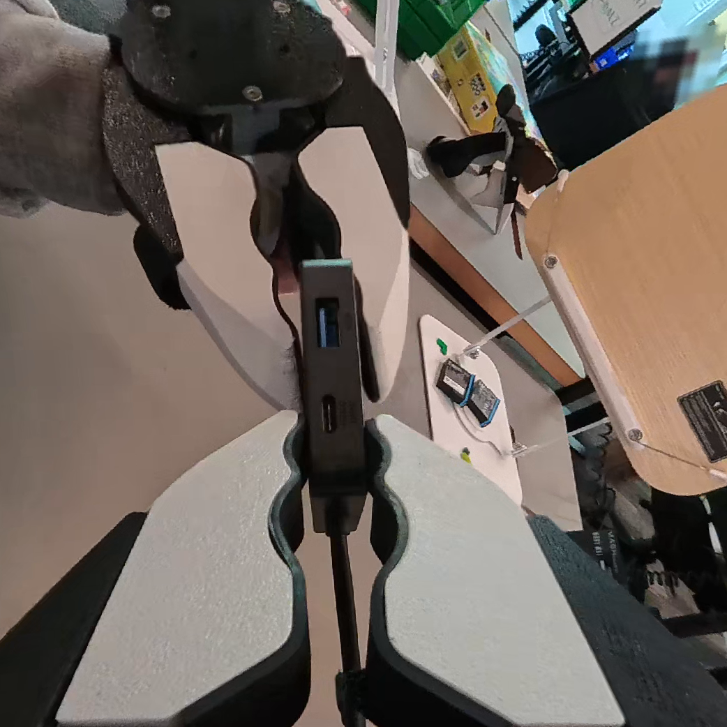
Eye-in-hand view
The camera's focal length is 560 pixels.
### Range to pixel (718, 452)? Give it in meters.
Depth: 0.539 m.

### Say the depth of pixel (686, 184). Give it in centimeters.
Close to 57.7 cm.

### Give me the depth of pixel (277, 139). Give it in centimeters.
Maybe 20.6 cm.

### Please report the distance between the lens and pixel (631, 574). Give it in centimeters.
That's 215.5 cm.

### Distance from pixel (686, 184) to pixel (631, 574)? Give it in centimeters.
It comes to 202.6 cm.

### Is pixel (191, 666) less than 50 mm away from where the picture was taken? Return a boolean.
false

